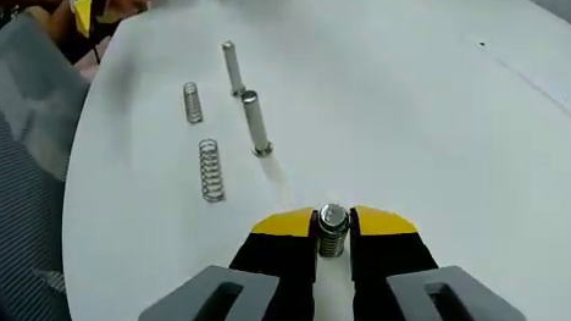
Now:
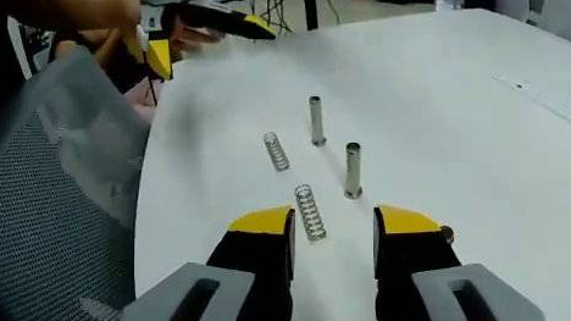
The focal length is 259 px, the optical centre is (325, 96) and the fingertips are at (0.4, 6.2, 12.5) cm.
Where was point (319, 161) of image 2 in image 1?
[235, 115]
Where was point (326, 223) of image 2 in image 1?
[226, 184]
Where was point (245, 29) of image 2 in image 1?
out of view
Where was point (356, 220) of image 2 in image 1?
[263, 182]
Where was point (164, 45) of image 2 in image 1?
[87, 4]
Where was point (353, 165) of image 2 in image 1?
[253, 117]
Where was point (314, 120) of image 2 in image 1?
[230, 68]
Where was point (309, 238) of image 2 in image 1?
[206, 199]
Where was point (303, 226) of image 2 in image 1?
[202, 185]
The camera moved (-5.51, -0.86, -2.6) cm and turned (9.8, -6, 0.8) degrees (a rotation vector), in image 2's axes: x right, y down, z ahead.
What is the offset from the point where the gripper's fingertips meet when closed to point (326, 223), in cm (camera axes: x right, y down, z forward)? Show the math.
In image 1: (226, 184)
Lens distortion: too large to triangulate
Depth by eye ≈ 19.9 cm
Right of the camera ≈ 0.1 cm
Down from the camera ≈ 10.7 cm
Offset = (right, down, depth) − fingertips = (0.1, 10.7, 19.9) − (0.4, 6.2, 12.5) = (-0.3, 4.5, 7.4) cm
Is that point where the fingertips would close? no
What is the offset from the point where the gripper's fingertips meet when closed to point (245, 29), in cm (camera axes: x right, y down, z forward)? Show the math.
In image 1: out of view, so can't triangulate
Depth by eye ≈ 32.1 cm
Right of the camera ≈ -10.4 cm
Down from the camera ≈ -8.8 cm
Offset = (right, down, depth) − fingertips = (-10.4, -8.8, 32.1) − (0.4, 6.2, 12.5) = (-10.8, -15.0, 19.6) cm
Is that point where the fingertips would close? no
